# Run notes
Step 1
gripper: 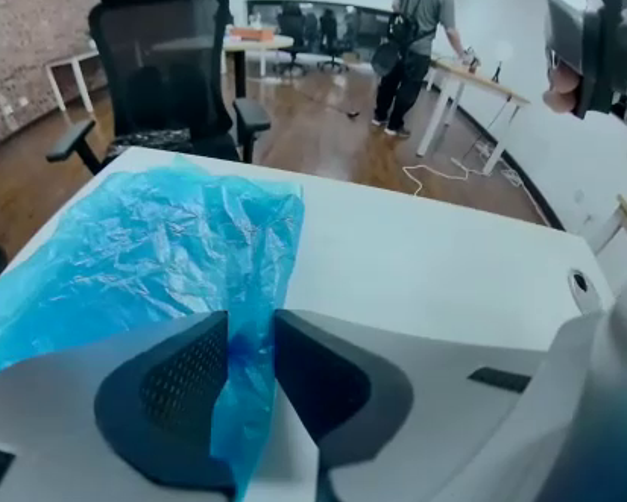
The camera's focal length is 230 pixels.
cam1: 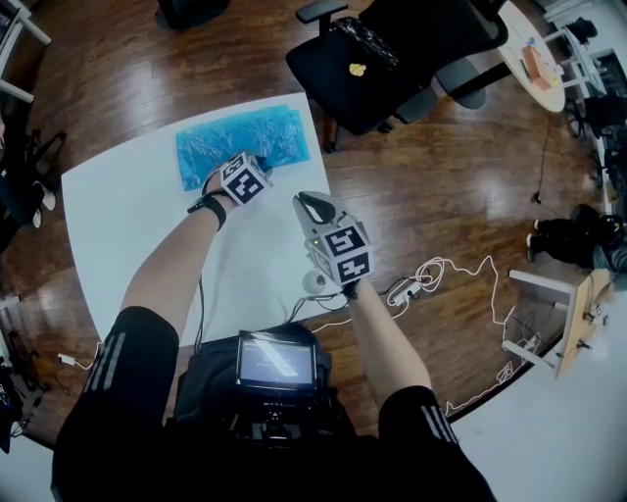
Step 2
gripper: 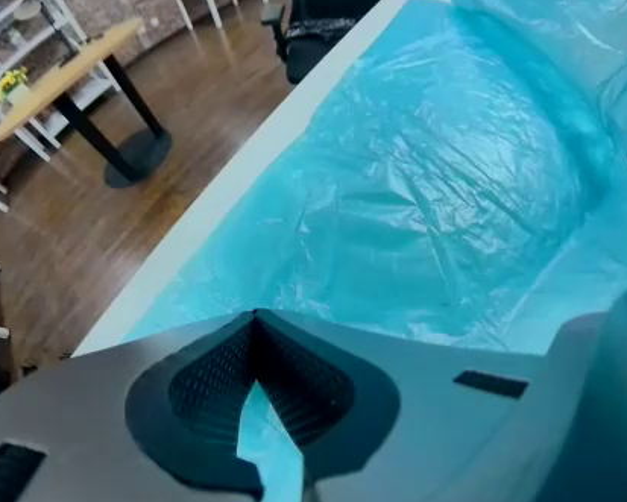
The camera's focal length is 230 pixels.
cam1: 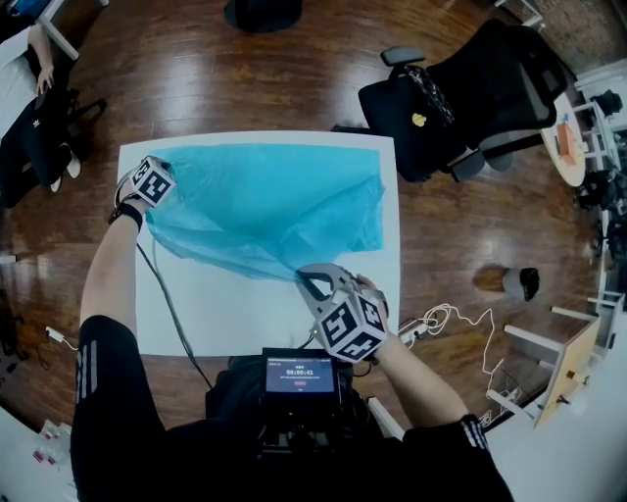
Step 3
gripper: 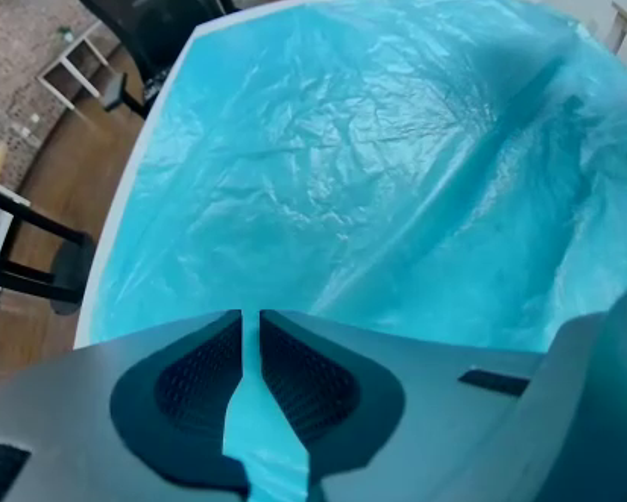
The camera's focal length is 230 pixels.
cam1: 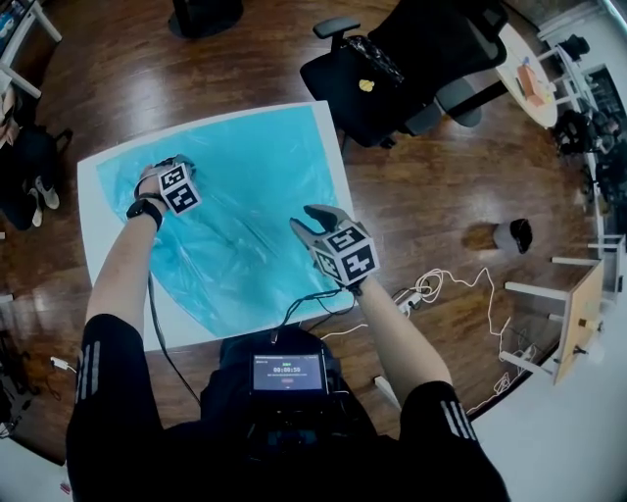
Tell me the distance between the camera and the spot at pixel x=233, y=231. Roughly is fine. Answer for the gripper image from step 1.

Estimated at 134mm.

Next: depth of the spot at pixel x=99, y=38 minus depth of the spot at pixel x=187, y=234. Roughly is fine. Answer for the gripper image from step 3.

1464mm.

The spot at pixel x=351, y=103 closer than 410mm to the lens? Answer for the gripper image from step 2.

yep

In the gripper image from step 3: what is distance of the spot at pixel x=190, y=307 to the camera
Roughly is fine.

I'd estimate 119mm.

